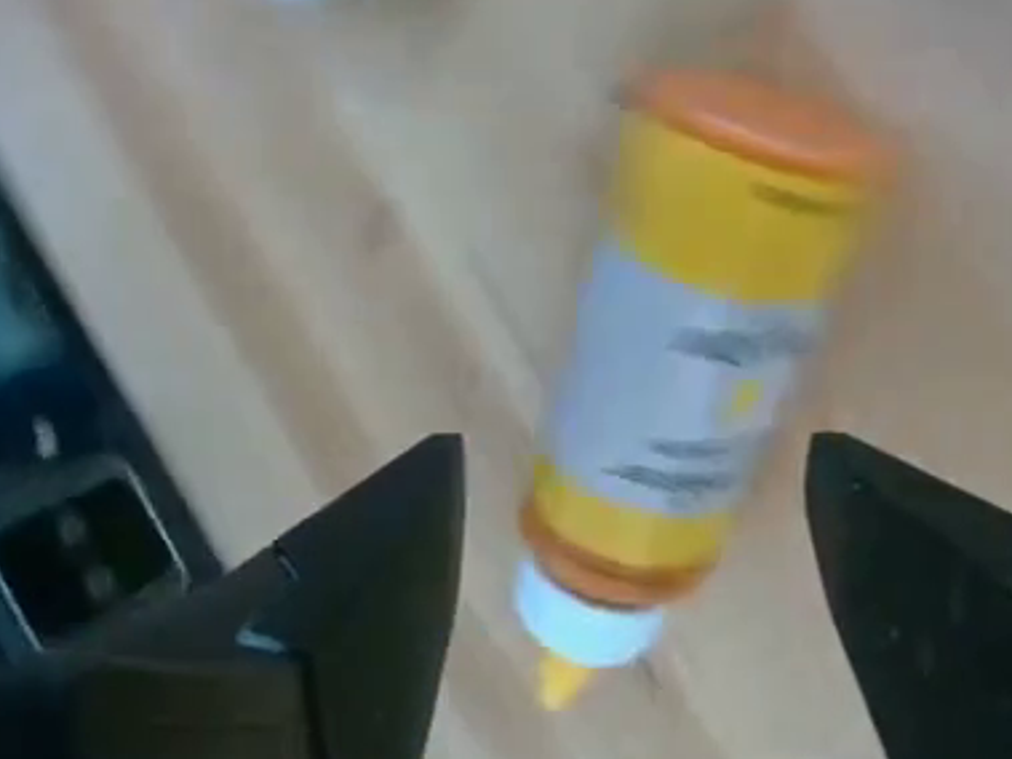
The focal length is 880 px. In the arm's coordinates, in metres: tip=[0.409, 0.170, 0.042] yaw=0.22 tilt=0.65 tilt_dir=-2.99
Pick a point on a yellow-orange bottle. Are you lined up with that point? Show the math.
Yellow-orange bottle: at (751, 164)
Where the gripper would land, going straight down: (699, 455)
Gap right in the image: about 0.006 m
Gap up in the image: about 0.039 m
Image right, in the arm's axes = (cos(yaw), sin(yaw)) = (cos(0.22), sin(0.22)) = (0.976, 0.218)
Image up, in the arm's axes = (-sin(yaw), cos(yaw)) = (-0.218, 0.976)
Move = gap right * image right + gap up * image up = 0.006 * (0.976, 0.218) + 0.039 * (-0.218, 0.976) = (-0.003, 0.039) m
New position = tip + move = (0.409, 0.170) + (-0.003, 0.039) = (0.406, 0.209) m
Distance to move = sqrt((-0.003)^2 + 0.039^2) = 0.039 m
Lined up (within 0.02 m)? 0.039 >= 0.02, so no
